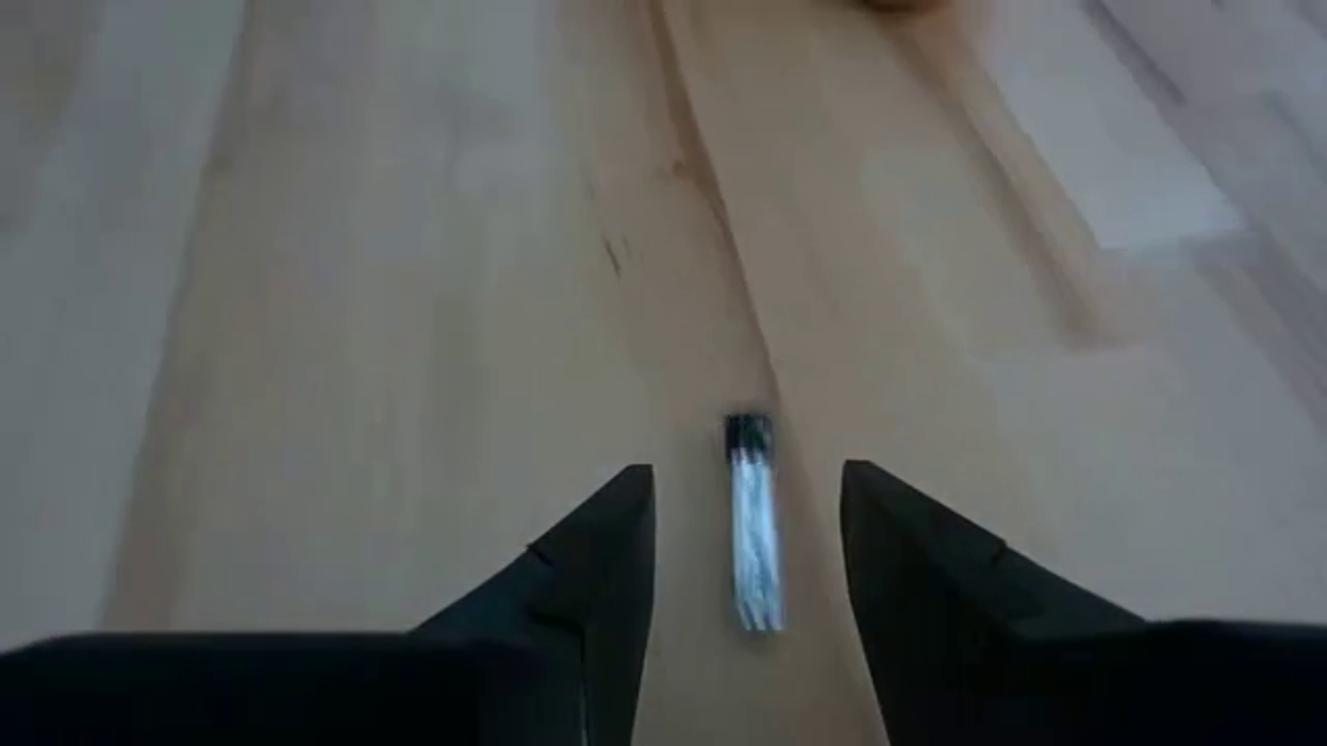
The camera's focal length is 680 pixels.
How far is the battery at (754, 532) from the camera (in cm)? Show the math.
True span ≈ 4.2 cm
Edge pixels: (747, 412), (760, 632)
Span in pixels = √((760 − 747)² + (632 − 412)²) = 220 px
Depth = focal length × true span ÷ span in pixels = 680 × 4.2 ÷ 220 = 13.0 cm
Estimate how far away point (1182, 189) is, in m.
0.179
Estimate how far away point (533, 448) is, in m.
0.143
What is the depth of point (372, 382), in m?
0.150
